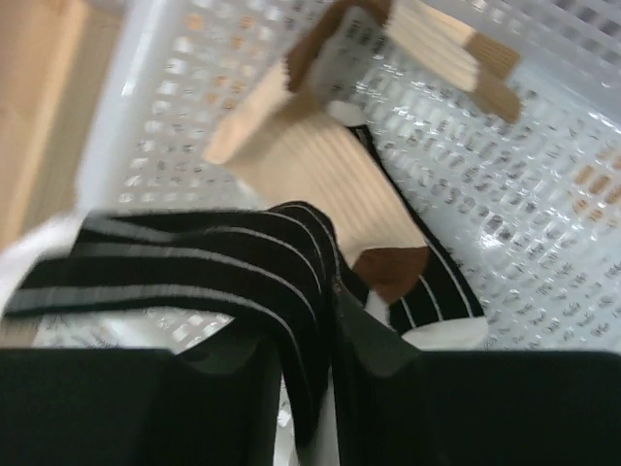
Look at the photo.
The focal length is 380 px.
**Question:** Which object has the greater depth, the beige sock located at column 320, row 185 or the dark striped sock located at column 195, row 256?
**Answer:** The beige sock.

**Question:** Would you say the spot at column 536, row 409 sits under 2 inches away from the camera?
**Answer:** Yep.

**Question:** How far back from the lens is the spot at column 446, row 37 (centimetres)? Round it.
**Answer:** 16 centimetres.

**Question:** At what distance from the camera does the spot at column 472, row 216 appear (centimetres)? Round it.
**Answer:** 23 centimetres.

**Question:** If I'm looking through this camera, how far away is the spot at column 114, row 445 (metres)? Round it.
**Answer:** 0.04 metres.

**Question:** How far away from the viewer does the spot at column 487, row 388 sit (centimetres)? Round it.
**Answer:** 4 centimetres.

